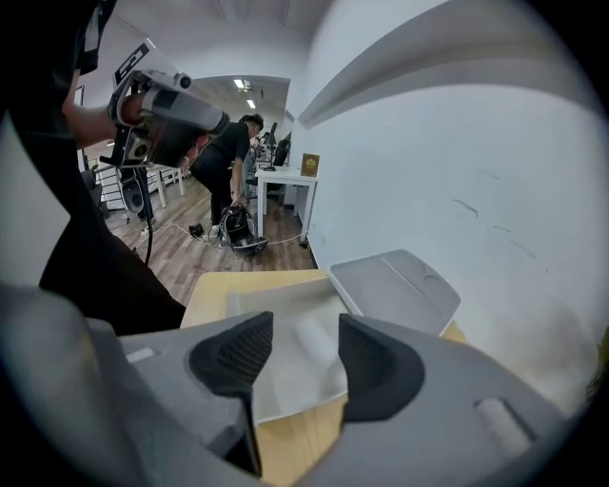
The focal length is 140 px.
the surface at (377, 217) distance from lens (cm): 59.6
camera distance difference the surface at (423, 215) vs the box seen at (277, 300) (cm): 13.0
nearest pick (the surface at (186, 275), the surface at (313, 229)): surface at (186, 275)
